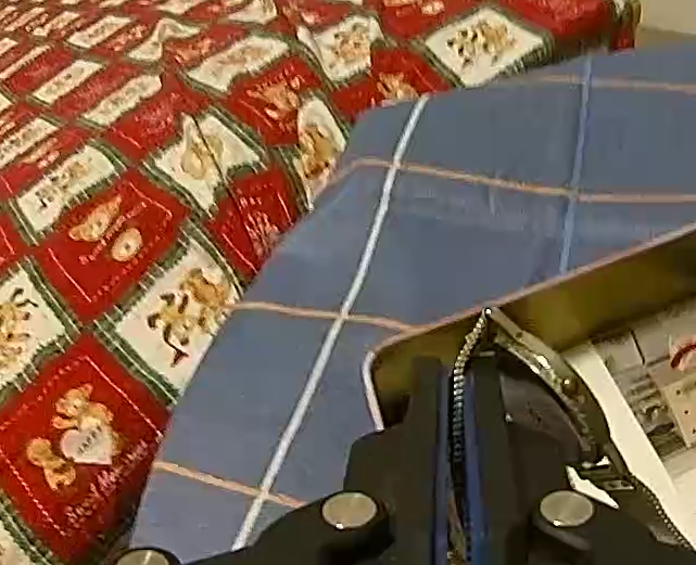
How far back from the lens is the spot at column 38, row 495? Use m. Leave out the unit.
0.295

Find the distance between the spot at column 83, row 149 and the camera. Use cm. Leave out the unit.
50.0

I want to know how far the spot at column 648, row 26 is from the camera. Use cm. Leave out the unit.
135.6

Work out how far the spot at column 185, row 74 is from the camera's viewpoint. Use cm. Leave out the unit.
53.9

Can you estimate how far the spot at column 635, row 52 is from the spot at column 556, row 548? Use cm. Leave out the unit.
37.9

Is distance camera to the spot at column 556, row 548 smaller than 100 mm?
yes

